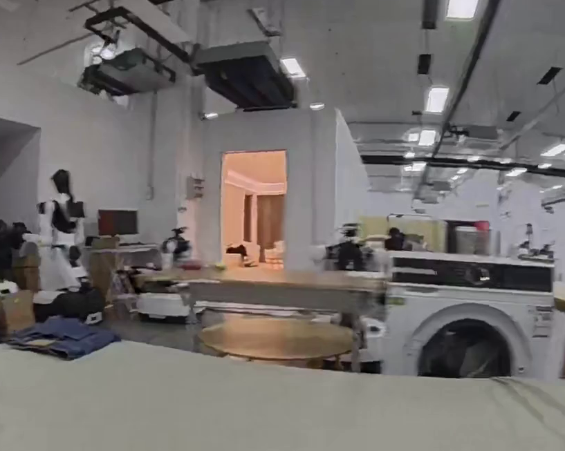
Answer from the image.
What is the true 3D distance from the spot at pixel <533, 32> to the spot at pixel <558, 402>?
The distance is about 8.24 meters.

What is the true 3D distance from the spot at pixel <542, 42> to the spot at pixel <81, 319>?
The distance is about 9.13 meters.

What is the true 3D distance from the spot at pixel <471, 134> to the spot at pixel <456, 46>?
The distance is about 1.93 meters.

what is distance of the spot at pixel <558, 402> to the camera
Around 0.61 meters.

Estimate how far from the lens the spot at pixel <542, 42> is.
Approximately 6.47 meters.

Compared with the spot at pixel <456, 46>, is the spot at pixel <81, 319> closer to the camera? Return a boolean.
true

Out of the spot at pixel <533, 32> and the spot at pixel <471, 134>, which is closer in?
The spot at pixel <533, 32> is closer to the camera.

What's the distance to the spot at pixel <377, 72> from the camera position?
Depth: 8.36 meters.

